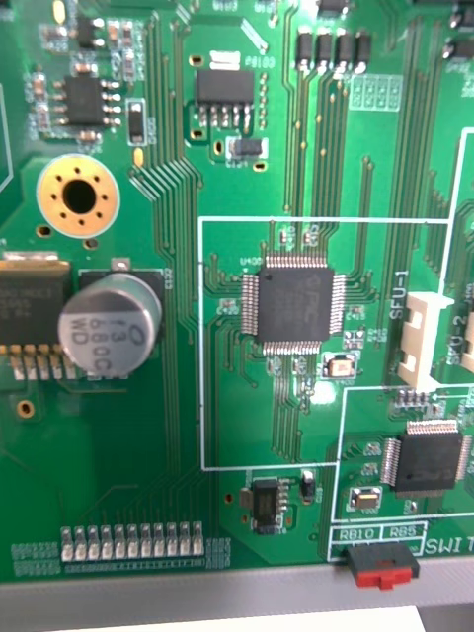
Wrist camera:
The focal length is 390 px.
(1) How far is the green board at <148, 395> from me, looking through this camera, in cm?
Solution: roughly 5.4 cm
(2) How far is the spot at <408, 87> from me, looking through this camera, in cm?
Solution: roughly 4.6 cm
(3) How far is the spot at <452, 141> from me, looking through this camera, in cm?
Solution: roughly 4.8 cm
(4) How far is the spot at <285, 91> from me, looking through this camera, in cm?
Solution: roughly 4.5 cm
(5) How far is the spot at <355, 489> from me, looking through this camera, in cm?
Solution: roughly 6.0 cm
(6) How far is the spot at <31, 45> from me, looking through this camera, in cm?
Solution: roughly 4.2 cm
